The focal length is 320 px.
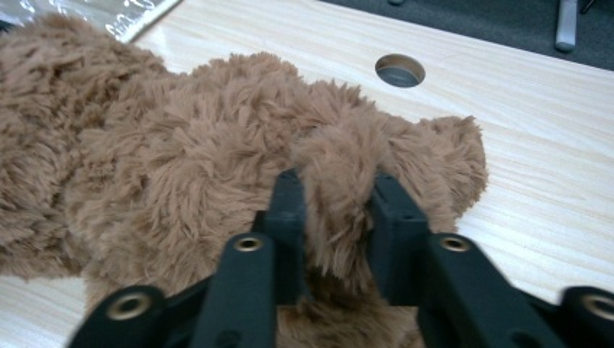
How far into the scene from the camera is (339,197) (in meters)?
0.093

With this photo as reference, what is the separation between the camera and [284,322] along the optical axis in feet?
0.325

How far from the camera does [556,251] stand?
0.220 meters

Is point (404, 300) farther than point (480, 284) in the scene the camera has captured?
Yes

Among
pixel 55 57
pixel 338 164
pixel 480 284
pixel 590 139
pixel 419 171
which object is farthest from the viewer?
pixel 590 139

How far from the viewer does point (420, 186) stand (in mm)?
127

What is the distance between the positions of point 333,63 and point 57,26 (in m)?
0.222

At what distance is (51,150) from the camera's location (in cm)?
15.1

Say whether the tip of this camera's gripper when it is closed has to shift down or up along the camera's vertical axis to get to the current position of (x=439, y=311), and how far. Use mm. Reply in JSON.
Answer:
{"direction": "down", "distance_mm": 23}

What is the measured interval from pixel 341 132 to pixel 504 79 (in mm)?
281

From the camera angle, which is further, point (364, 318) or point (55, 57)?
point (55, 57)

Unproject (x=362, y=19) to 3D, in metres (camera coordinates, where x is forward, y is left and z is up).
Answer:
(0.361, -0.065, 0.177)

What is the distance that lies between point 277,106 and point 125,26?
0.957ft

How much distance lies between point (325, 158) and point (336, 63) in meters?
0.243

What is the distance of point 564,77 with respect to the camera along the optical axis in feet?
1.043

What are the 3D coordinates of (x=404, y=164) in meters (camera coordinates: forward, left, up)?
(0.133, -0.042, 0.004)

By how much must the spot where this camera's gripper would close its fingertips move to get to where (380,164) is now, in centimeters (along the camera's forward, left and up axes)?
(0.2, -1.8, 1.0)

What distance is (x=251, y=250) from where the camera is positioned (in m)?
0.070

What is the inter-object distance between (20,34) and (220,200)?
0.166m

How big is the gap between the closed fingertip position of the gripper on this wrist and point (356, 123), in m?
0.033

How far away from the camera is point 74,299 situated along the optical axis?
194mm

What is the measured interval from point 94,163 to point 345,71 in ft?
0.775

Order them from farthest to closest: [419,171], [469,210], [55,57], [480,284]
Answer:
[469,210] > [55,57] > [419,171] > [480,284]

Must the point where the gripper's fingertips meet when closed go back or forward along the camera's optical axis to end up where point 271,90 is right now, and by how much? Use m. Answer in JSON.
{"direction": "forward", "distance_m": 0.042}

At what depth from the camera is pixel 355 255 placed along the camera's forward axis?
0.095m

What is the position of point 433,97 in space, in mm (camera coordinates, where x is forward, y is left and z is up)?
(297, -120, 72)
